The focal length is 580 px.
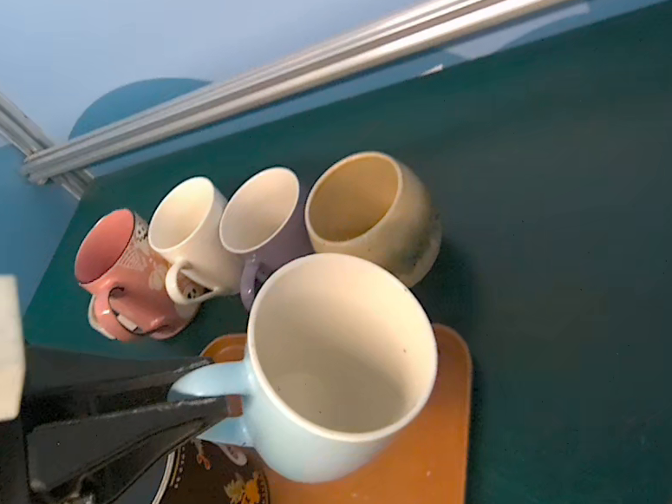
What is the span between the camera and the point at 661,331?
0.393 meters

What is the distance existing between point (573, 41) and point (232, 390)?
1.516 feet

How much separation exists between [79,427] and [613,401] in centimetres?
31.4

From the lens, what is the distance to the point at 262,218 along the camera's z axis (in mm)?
541

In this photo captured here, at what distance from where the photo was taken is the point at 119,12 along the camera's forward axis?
650 millimetres

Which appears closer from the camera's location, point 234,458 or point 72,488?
point 72,488

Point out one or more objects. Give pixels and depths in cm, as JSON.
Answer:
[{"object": "dark patterned mug", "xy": [218, 489], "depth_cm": 40.9}]

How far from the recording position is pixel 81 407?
22.5cm

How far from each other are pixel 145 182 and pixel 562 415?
0.632 m

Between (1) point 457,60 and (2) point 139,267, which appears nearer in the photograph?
(2) point 139,267

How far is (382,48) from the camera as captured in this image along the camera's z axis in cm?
59.4

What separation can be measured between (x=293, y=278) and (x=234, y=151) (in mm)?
503

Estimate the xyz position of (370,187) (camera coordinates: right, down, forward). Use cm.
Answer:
(2.5, -5.1, 49.6)

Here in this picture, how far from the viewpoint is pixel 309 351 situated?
0.918 ft

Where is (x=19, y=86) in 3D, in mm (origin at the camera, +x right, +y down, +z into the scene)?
(-454, -222, 774)

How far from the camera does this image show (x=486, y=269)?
476 millimetres

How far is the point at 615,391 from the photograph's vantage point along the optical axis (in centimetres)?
38.6

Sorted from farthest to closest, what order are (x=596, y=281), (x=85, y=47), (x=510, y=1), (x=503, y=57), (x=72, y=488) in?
(x=85, y=47) > (x=503, y=57) > (x=510, y=1) > (x=596, y=281) > (x=72, y=488)
